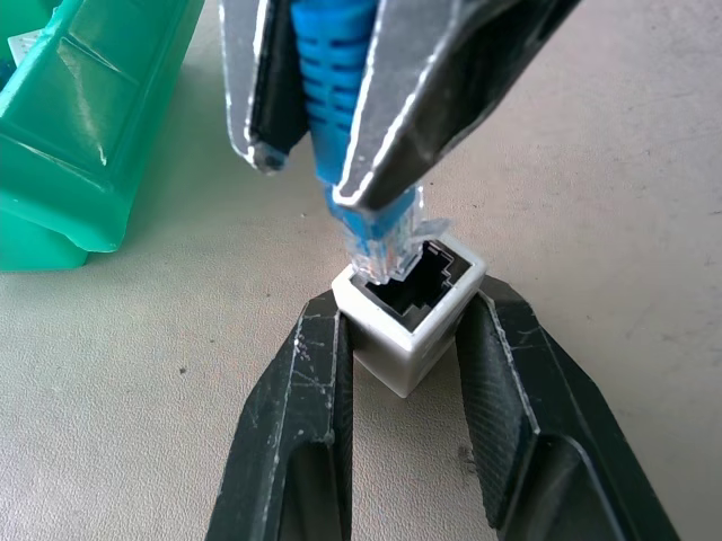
range to pixel (232, 277): 4.3 inches
distance from camera to the white coupler at (407, 308): 3.1 inches
pixel (686, 345) depth value: 3.6 inches
larger camera distance pixel (29, 500) or pixel (631, 212): Pixel (631, 212)
